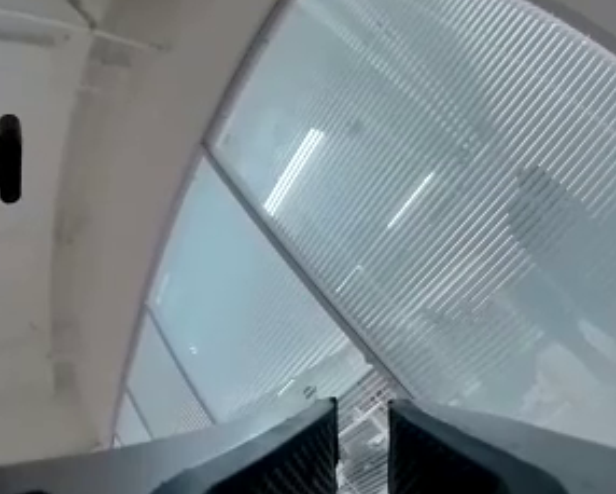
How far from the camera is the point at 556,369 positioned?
1.997 feet

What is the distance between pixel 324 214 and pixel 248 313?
0.508 m

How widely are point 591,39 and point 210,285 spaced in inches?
58.36

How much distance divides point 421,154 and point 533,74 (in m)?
0.332

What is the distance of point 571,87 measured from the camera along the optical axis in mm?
524

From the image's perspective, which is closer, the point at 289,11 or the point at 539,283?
the point at 539,283

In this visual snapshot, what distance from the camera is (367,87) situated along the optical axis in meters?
0.835

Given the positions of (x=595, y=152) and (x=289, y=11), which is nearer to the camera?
(x=595, y=152)

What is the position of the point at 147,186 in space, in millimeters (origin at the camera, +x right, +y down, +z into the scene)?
(-798, -290, 1548)

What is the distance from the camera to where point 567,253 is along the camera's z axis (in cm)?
57.8

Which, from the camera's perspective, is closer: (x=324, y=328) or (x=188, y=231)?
(x=324, y=328)

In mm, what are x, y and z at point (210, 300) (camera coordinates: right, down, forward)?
(-416, 227, 1368)

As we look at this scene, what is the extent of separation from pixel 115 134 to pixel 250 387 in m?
1.537

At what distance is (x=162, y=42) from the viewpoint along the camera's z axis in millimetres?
1422

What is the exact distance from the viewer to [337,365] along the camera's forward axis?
39.17 inches

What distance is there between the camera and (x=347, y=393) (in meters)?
0.983

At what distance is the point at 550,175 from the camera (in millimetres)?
583

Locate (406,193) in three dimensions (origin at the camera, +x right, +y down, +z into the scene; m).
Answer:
(0.251, -0.139, 0.803)

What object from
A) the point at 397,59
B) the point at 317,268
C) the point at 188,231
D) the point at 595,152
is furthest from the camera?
the point at 188,231

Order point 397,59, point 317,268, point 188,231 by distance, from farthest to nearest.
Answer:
point 188,231, point 317,268, point 397,59

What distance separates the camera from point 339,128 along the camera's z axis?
2.966 ft

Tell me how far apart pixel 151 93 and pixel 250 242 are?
3.246ft

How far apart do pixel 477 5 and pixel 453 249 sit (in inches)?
24.66
